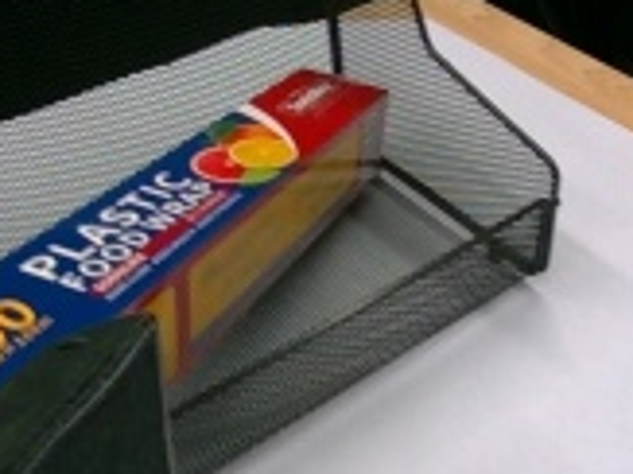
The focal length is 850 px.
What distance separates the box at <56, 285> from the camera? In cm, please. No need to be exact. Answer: Estimated at 30 centimeters.
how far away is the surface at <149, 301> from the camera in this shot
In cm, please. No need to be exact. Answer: Roughly 30 centimeters from the viewpoint.
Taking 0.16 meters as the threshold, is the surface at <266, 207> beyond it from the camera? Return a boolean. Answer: true
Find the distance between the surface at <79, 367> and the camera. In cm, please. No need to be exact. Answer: It's roughly 9 centimeters from the lens.
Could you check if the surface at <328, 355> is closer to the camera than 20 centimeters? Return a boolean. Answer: false
